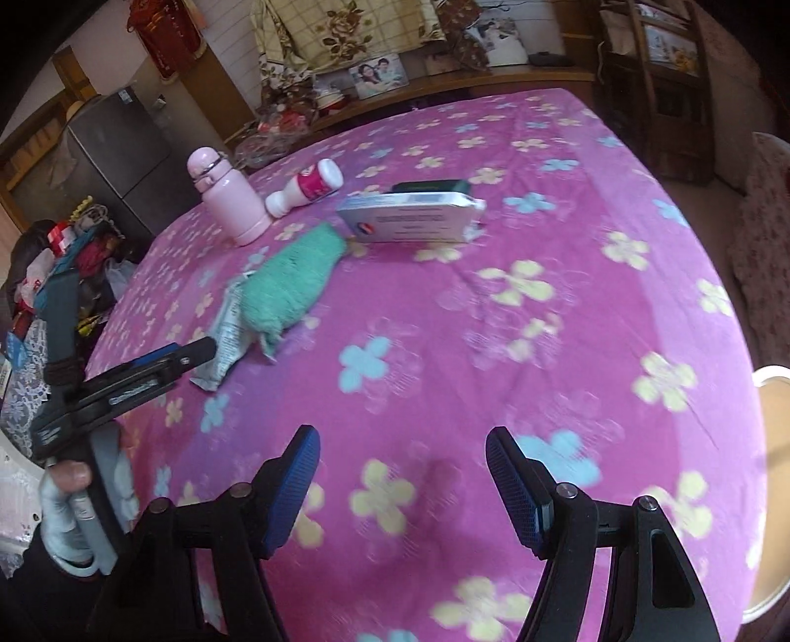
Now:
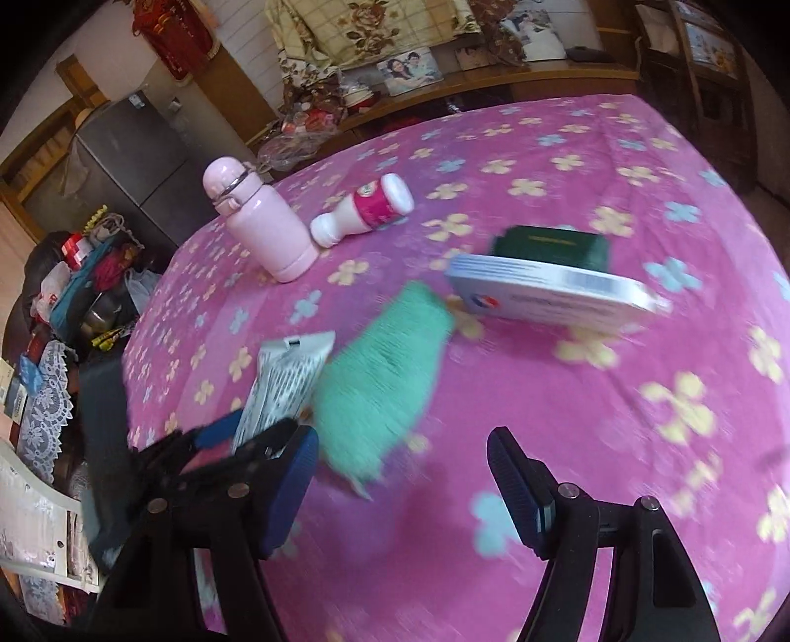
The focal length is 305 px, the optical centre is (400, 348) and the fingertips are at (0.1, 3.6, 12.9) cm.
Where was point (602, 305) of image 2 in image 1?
[433, 211]
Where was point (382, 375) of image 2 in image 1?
[287, 269]
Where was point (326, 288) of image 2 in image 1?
[273, 243]
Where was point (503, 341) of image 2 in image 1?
[379, 255]
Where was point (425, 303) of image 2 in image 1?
[326, 233]
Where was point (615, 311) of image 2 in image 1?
[444, 213]
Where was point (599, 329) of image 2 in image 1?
[448, 238]
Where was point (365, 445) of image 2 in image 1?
[269, 307]
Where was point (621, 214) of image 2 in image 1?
[497, 171]
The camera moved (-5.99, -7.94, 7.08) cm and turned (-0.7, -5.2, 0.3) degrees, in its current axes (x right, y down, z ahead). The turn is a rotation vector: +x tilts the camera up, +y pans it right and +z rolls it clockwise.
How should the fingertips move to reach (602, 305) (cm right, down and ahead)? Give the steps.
Same point in image 1: (433, 211)
Lens distortion: too large to triangulate
Estimated depth ~ 12.6 cm
Right of the camera ~ 10.0 cm
Down from the camera ~ -2.2 cm
Offset = (right, down, depth) - fingertips = (10.0, -2.2, 12.6) - (0.1, 3.6, 12.9) = (9.9, -5.8, -0.3) cm
Between the fingers? no
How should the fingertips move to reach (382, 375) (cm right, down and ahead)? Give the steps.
Same point in image 1: (287, 269)
Lens distortion: too large to triangulate
Estimated depth ~ 15.8 cm
Right of the camera = (x - centre x) * depth / focal length = (382 - 400) * 15.8 / 305 = -0.9 cm
Down from the camera = (y - centre y) * depth / focal length = (375 - 348) * 15.8 / 305 = 1.4 cm
Offset = (right, down, depth) - fingertips = (-0.9, 1.4, 15.8) - (0.1, 3.6, 12.9) = (-1.0, -2.2, 2.9) cm
Between the fingers? no
